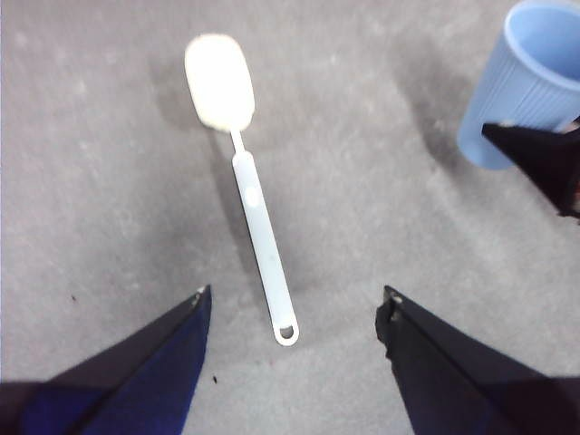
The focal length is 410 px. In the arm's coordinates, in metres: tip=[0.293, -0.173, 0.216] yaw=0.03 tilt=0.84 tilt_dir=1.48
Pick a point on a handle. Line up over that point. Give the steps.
Handle: pixel (285, 323)
Going straight down, the gripper lands at: (260, 374)
Error right in the picture ~ 0.018 m
Error up in the picture ~ 0.037 m
Picture right, in the arm's axes = (cos(yaw), sin(yaw)) = (cos(0.03), sin(0.03)) = (1.000, 0.030)
Picture up, in the arm's axes = (-sin(yaw), cos(yaw)) = (-0.030, 1.000)
Move = error right * picture right + error up * picture up = 0.018 * (1.000, 0.030) + 0.037 * (-0.030, 1.000) = (0.017, 0.038) m
Goal = tip + move = (0.293, -0.173) + (0.017, 0.038) = (0.310, -0.135) m
Distance to move = sqrt(0.017**2 + 0.038**2) = 0.042 m
Lined up already (within 0.02 m)? 0.042 >= 0.02, so no
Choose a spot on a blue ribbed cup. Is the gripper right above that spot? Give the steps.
Blue ribbed cup: pixel (528, 88)
Going straight down, the gripper lands at: (260, 374)
Error right in the picture ~ 0.164 m
Error up in the picture ~ 0.165 m
Picture right, in the arm's axes = (cos(yaw), sin(yaw)) = (cos(0.03), sin(0.03)) = (1.000, 0.030)
Picture up, in the arm's axes = (-sin(yaw), cos(yaw)) = (-0.030, 1.000)
Move = error right * picture right + error up * picture up = 0.164 * (1.000, 0.030) + 0.165 * (-0.030, 1.000) = (0.159, 0.170) m
Goal = tip + move = (0.293, -0.173) + (0.159, 0.170) = (0.452, -0.003) m
Distance to move = sqrt(0.159**2 + 0.170**2) = 0.233 m
Lined up (within 0.02 m)? 0.233 >= 0.02, so no
